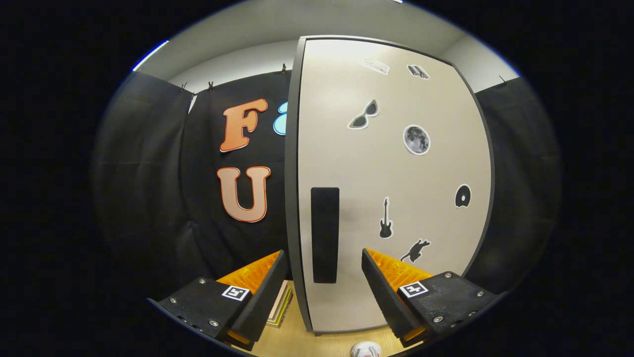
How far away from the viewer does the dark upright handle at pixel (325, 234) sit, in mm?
174 millimetres, roughly.
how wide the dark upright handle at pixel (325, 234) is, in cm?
About 3.0 centimetres, judging by the image.
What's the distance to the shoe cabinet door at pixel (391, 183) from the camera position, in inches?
The depth is 7.3 inches.
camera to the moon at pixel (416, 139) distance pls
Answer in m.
It's 0.182 metres away.
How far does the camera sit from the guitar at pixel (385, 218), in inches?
Depth: 7.4 inches.
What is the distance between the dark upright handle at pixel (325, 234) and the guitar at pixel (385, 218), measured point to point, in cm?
Somewhere around 7.8 centimetres.
